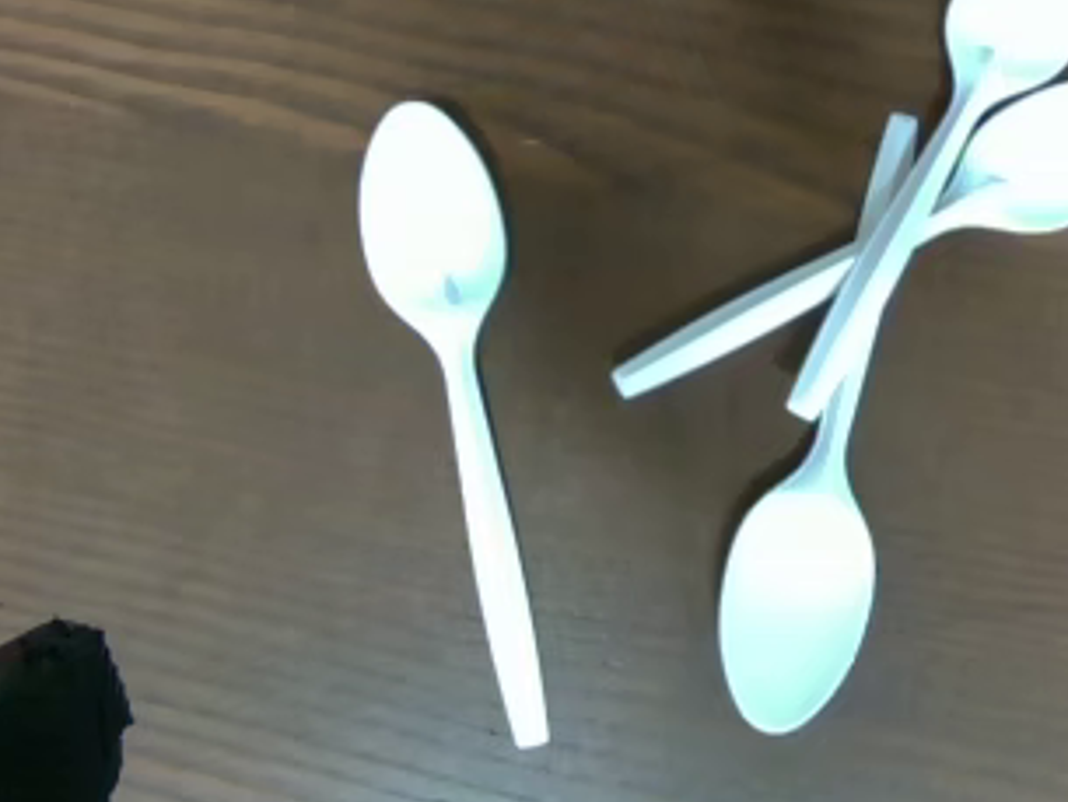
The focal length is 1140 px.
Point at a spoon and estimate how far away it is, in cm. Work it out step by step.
Location: (432, 225)
Opposite edges: (407, 102), (535, 744)
Span in the image = √((535 − 407)² + (744 − 102)²) = 655 px
Real span ≈ 17.0 cm
Distance = focal length × real span / span in the image = 1140 × 17.0 / 655 = 29.6 cm
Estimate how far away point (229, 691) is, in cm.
28.5
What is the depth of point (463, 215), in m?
0.30
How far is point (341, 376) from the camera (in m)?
0.30
